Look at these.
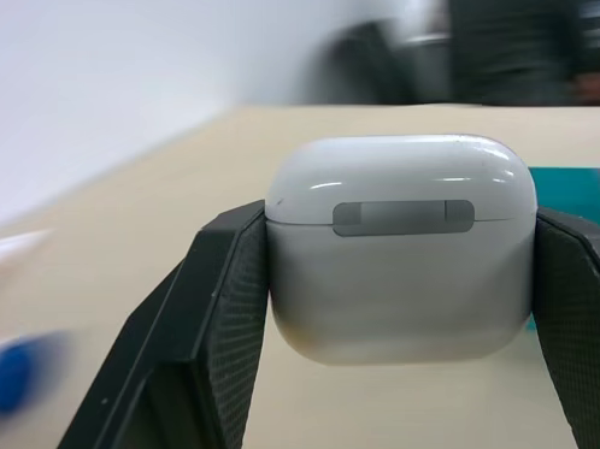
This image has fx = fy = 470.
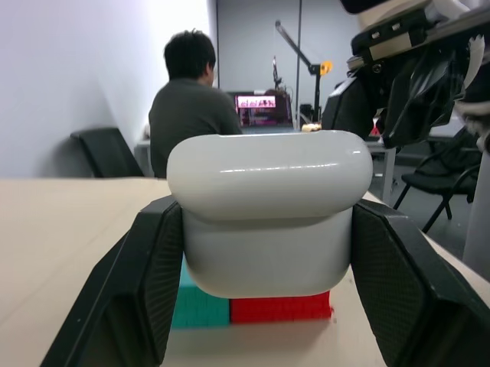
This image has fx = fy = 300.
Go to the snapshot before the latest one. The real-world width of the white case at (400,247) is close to 4.9cm.
